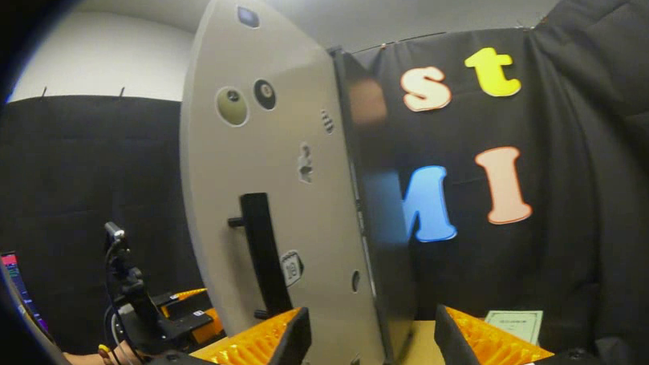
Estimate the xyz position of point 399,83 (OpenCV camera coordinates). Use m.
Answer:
(0.282, -0.464, 0.935)

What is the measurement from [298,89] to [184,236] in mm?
1032

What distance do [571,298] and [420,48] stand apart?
125.5 cm

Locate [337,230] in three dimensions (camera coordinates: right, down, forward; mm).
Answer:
(19, 84, 386)

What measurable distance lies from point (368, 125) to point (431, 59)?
64.3 centimetres

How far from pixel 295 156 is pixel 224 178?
0.401 ft

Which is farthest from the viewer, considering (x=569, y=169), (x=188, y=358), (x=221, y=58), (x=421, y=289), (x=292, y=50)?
(x=421, y=289)

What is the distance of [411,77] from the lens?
2.991 feet

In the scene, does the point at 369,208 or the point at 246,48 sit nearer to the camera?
the point at 246,48

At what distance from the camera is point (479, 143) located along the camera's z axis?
75.4cm

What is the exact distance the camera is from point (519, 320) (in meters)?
0.399

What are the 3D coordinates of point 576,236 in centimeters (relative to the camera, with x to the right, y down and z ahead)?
(77.9, 17.4, 49.1)

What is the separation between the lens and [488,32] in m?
0.756

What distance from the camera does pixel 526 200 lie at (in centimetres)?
63.6

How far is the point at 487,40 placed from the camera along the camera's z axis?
0.758 meters

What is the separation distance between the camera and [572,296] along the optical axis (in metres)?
0.453

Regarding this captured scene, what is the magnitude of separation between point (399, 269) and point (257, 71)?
0.561 metres

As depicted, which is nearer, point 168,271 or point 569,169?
point 569,169

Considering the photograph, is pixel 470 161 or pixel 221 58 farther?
pixel 470 161

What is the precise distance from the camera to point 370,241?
0.446 metres

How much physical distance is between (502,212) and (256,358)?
33.59 inches

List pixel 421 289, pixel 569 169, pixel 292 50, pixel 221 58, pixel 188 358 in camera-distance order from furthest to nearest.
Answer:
pixel 421 289 → pixel 569 169 → pixel 292 50 → pixel 221 58 → pixel 188 358

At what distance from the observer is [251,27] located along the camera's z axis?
273 millimetres
